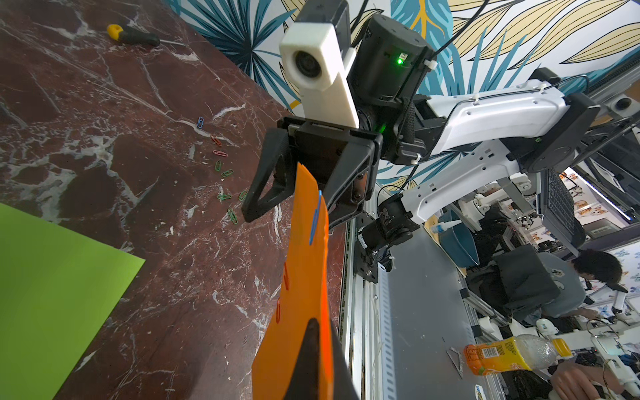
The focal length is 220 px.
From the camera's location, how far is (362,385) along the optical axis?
37.2 centimetres

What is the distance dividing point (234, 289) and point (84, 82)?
0.37 meters

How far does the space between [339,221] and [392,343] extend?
1.279 feet

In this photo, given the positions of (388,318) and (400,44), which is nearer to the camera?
(400,44)

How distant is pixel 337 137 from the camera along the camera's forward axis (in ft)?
0.63

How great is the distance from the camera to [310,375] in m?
0.06

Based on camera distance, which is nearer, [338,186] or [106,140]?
[338,186]

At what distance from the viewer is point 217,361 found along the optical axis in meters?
0.27

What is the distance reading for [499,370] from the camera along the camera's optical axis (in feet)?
1.76

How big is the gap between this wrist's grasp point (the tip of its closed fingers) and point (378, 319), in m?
0.43

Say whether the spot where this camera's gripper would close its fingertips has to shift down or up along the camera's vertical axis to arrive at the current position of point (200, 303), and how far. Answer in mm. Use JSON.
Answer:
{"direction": "down", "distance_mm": 75}

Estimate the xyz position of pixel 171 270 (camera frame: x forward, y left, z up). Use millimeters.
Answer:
(286, 188, -85)

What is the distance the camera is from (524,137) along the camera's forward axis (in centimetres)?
35.6

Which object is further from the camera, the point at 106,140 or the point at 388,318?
the point at 388,318

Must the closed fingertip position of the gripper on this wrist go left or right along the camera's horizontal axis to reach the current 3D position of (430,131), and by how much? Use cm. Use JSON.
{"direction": "right", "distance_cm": 13.8}

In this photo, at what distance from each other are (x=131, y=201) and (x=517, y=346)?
80.7 cm

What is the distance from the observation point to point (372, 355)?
415mm

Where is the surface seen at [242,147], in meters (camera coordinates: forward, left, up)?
(0.483, 0.165, 0.104)

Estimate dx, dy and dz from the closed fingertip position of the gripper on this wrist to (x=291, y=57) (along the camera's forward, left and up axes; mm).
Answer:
(56, 19, 140)

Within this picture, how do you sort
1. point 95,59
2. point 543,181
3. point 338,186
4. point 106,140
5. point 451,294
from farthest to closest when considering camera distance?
point 451,294 → point 543,181 → point 95,59 → point 106,140 → point 338,186

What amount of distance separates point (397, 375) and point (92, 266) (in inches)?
19.69

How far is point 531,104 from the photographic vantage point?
0.970ft

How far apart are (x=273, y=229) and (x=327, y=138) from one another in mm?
269

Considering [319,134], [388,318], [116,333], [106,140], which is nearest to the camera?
[319,134]

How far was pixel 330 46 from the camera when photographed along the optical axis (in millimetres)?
140

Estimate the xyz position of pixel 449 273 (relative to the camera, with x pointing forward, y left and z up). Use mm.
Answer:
(810, -469, -252)

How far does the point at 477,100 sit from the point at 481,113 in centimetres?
2.3
